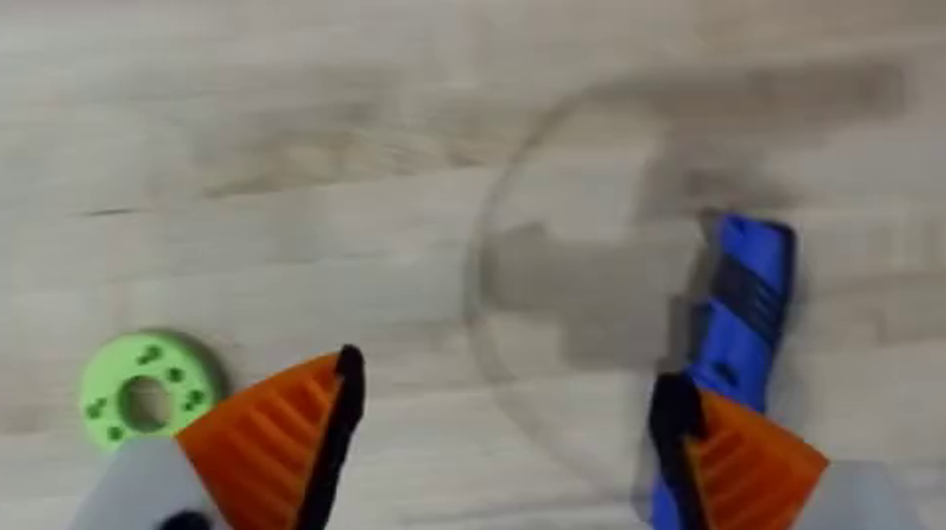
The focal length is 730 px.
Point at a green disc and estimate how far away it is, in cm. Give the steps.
Location: (145, 354)
Endpoints: (80, 400), (216, 370)
Size in pixels = √((216 - 80)² + (400 - 370)²) = 139 px
Actual size ≈ 8.8 cm
Depth = focal length · actual size / size in pixels = 730 · 8.8 / 139 = 46.2 cm
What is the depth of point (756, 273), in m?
0.398
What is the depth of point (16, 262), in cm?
46.5
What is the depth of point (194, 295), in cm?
46.1
